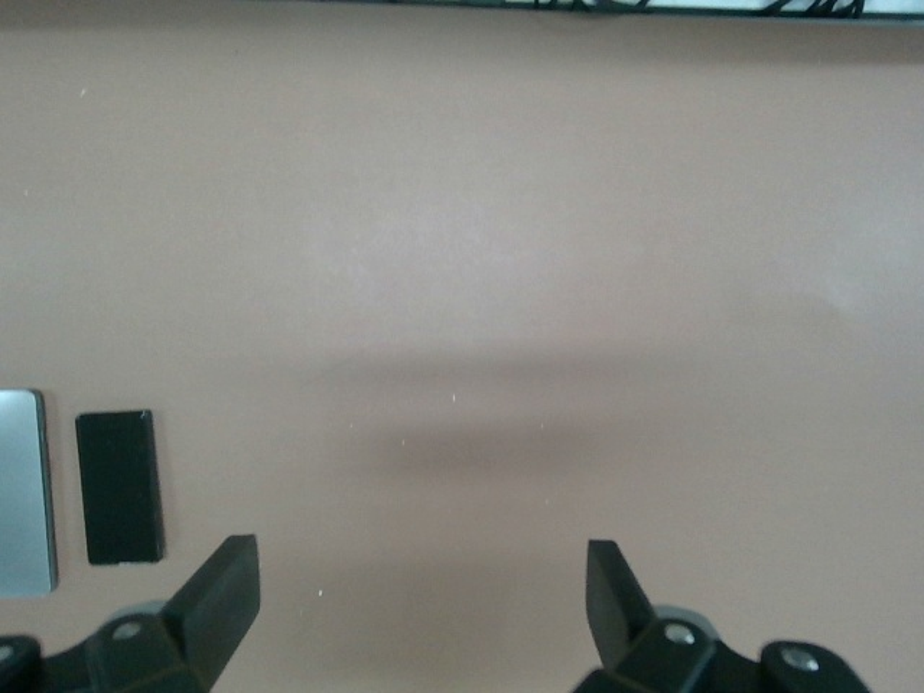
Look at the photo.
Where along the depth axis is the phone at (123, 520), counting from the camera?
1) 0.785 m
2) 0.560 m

2

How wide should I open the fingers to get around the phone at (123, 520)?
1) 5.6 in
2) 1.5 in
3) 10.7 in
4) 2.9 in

4

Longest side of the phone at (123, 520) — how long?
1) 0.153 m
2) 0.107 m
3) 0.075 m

1

